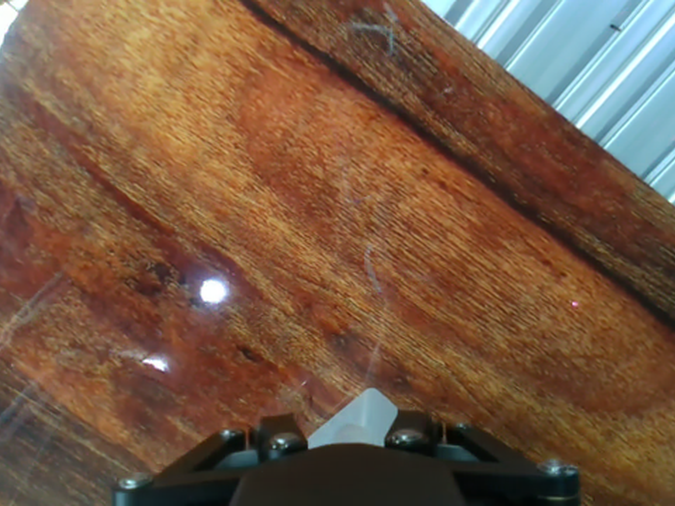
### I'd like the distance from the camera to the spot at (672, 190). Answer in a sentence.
Seen from the camera, the spot at (672, 190) lies at a depth of 40.1 cm.

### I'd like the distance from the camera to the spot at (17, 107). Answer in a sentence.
Seen from the camera, the spot at (17, 107) lies at a depth of 42.9 cm.

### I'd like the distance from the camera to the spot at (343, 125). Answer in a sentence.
Seen from the camera, the spot at (343, 125) lies at a depth of 40.7 cm.

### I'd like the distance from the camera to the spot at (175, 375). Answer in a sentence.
Seen from the camera, the spot at (175, 375) lies at a depth of 49.8 cm.

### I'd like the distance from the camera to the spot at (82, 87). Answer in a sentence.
Seen from the camera, the spot at (82, 87) lies at a depth of 41.8 cm.

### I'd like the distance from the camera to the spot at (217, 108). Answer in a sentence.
Seen from the camera, the spot at (217, 108) lies at a depth of 41.3 cm.

